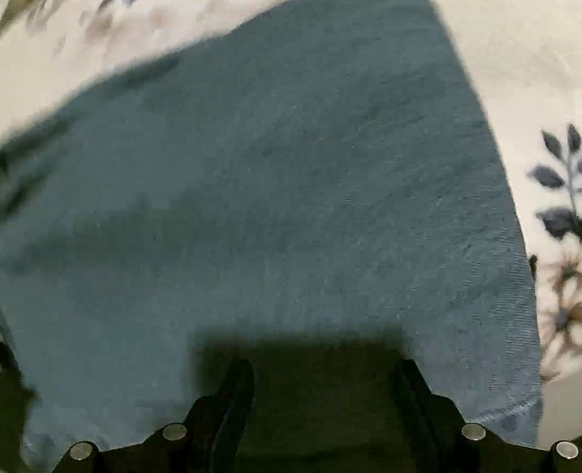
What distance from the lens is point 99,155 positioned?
142 mm

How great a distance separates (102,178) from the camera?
5.46 inches

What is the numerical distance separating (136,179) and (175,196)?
25 millimetres

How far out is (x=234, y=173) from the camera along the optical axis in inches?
4.76

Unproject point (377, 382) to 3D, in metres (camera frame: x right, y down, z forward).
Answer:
(0.028, 0.048, 0.099)

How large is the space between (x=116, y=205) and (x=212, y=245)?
54 mm

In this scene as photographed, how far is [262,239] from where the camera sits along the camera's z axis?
0.115 metres

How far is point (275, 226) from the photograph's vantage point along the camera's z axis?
11.4 centimetres

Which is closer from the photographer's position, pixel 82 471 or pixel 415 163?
pixel 82 471

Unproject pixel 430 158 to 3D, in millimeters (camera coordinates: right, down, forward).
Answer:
(48, -28, 106)

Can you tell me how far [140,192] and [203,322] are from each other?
0.203 ft

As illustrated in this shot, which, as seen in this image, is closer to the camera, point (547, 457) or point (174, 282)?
point (547, 457)

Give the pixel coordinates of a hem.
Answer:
(513, 410)

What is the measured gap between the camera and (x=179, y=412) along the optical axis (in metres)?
0.114

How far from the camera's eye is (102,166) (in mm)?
140

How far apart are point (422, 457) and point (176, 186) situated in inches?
4.91

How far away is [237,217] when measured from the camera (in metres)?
0.118

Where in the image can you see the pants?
(271,175)

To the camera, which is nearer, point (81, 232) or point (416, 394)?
point (416, 394)
